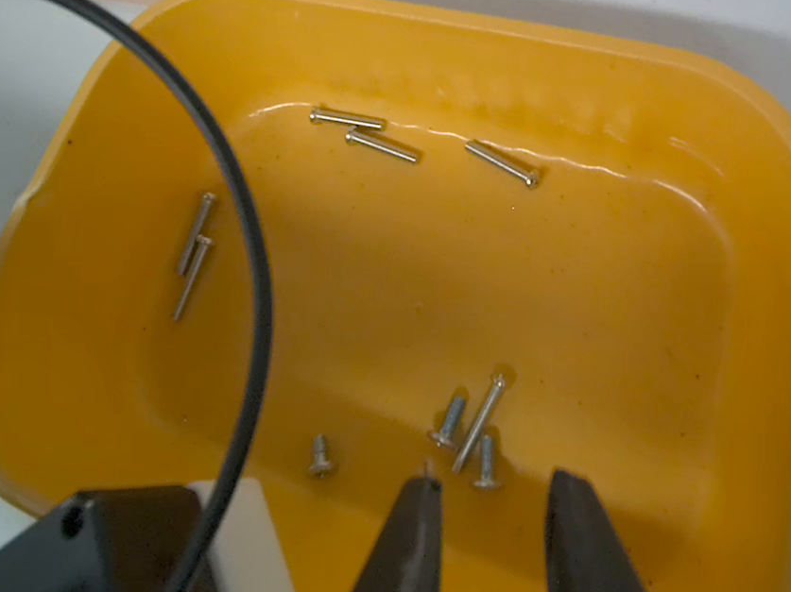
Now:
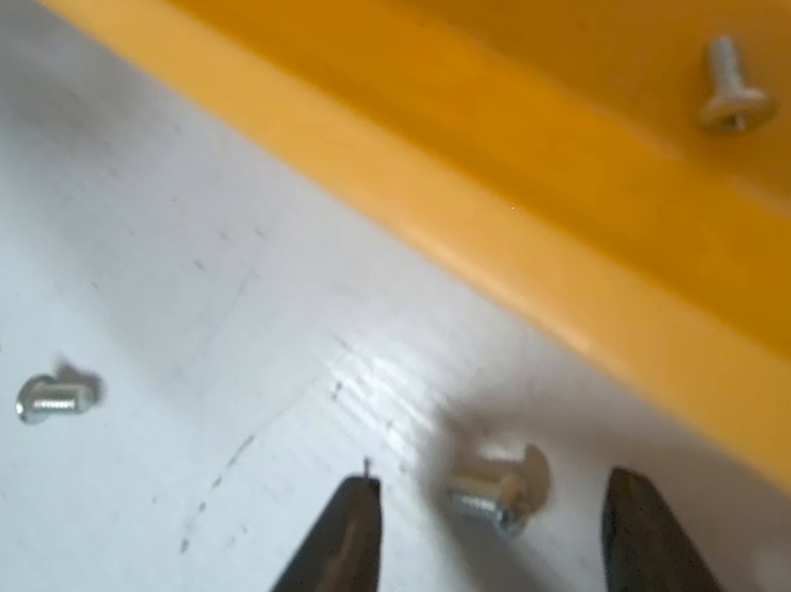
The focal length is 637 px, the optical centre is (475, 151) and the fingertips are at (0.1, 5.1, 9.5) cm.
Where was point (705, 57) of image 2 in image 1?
[312, 444]
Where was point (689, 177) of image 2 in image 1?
[309, 502]
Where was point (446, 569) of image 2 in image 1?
out of view
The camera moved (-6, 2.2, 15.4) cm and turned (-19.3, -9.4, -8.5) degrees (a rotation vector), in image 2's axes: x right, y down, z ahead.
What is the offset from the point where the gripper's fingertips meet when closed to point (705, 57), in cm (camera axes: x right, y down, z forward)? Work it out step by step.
In image 1: (312, 444)
Lens distortion: small
Corrected for the turn = (312, 444) rotated by (19.3, 9.4, 8.5) degrees = (407, 190)
Disparity in x = 407 − 705 = -298 px
Pixels from centre = 407 − 475 = -68 px
Depth = (focal length × move right − pixels from centre × move ahead) / disparity = (637 × (-6) − (-68) × 15.4) / (-298) = (-3822 − (-1047.2)) / (-298) = -2774.8 / (-298) = 9.3 cm
Right of the camera = (x − centre x) × depth / focal length = (705 − 475) × 9.3 / 637 = 3.4 cm
Down from the camera = (y − centre y) × depth / focal length = (57 − 151) × 9.3 / 637 = -1.4 cm
From the fingertips = (right, down, depth) − fingertips = (3.4, -1.4, 9.3) − (0.1, 5.1, 9.5) = (3.3, -6.5, -0.2) cm
Between the fingers? no
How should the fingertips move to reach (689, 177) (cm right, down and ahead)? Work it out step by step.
In image 1: (309, 502)
Lens distortion: small
Corrected for the turn = (309, 502) rotated by (19.3, 9.4, 8.5) degrees = (401, 236)
Disparity in x = 401 − 689 = -288 px
Pixels from centre = 401 − 475 = -74 px
Depth = (focal length × move right − pixels from centre × move ahead) / disparity = (637 × (-6) − (-74) × 15.4) / (-288) = (-3822 − (-1139.6)) / (-288) = -2682.4 / (-288) = 9.3 cm
Right of the camera = (x − centre x) × depth / focal length = (689 − 475) × 9.3 / 637 = 3.1 cm
Down from the camera = (y − centre y) × depth / focal length = (177 − 151) × 9.3 / 637 = 0.4 cm
From the fingertips = (right, down, depth) − fingertips = (3.1, 0.4, 9.3) − (0.1, 5.1, 9.5) = (3.0, -4.7, -0.2) cm
Between the fingers? no
